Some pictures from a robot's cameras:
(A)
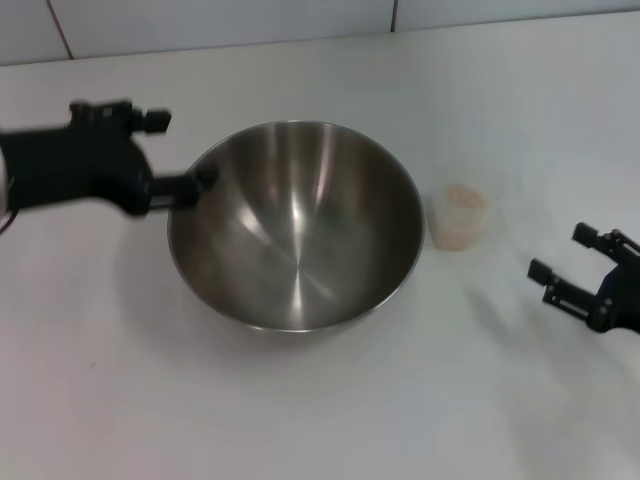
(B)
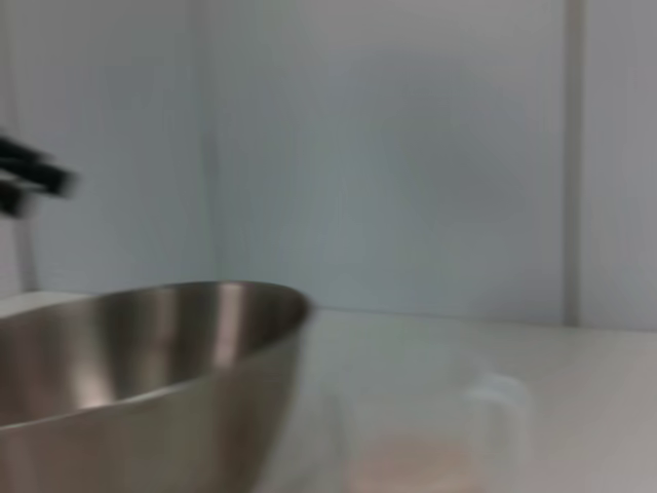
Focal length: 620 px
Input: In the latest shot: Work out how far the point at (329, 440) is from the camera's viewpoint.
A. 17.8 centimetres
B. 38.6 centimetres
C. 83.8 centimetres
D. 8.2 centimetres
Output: B.
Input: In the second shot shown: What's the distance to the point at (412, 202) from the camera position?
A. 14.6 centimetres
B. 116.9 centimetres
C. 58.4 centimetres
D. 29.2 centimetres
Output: C.
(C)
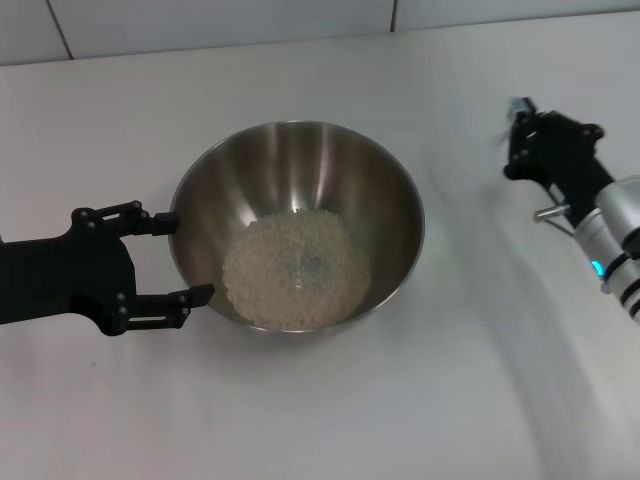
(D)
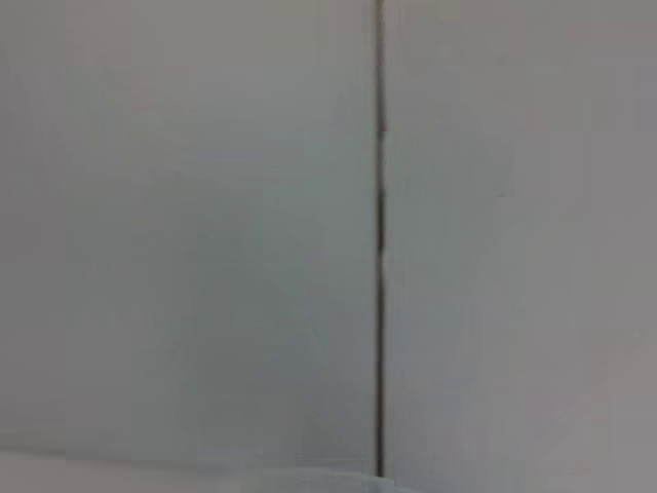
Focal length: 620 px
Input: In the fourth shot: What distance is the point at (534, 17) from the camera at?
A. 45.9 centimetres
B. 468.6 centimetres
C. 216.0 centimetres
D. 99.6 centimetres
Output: A.
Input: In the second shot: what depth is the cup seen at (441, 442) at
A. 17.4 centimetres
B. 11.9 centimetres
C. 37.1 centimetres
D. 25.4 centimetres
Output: C.
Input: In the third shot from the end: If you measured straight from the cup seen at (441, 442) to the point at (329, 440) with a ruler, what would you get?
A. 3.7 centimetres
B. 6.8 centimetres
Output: B.
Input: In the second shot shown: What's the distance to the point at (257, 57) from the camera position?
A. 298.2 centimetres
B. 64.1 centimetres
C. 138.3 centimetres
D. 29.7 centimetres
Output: B.
